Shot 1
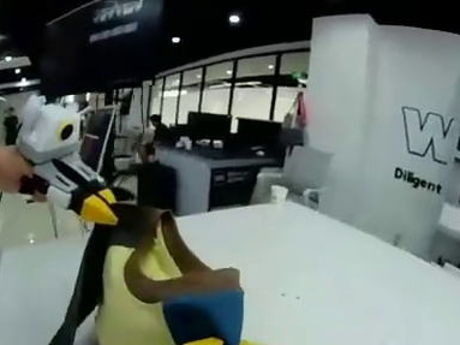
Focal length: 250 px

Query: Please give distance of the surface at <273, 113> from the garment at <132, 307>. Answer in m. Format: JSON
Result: {"answer_m": 4.09}
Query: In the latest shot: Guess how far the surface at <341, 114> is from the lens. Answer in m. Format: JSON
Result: {"answer_m": 2.43}
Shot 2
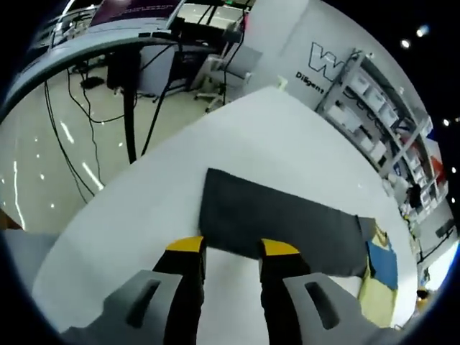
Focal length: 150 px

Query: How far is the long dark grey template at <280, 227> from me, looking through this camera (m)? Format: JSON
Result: {"answer_m": 0.17}
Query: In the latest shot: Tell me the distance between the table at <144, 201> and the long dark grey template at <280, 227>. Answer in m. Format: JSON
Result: {"answer_m": 0.15}
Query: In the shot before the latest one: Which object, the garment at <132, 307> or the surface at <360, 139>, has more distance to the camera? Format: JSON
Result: {"answer": "surface at <360, 139>"}
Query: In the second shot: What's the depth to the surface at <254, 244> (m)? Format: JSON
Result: {"answer_m": 0.14}
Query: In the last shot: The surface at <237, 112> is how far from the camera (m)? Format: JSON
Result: {"answer_m": 0.32}
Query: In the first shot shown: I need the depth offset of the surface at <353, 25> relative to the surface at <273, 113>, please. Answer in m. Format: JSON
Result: {"answer_m": -1.83}
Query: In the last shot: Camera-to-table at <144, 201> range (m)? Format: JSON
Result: {"answer_m": 0.13}
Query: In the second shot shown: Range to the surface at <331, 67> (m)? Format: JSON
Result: {"answer_m": 1.62}
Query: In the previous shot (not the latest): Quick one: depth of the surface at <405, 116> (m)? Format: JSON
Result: {"answer_m": 2.09}
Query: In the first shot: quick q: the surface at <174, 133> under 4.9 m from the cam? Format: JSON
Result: {"answer": true}
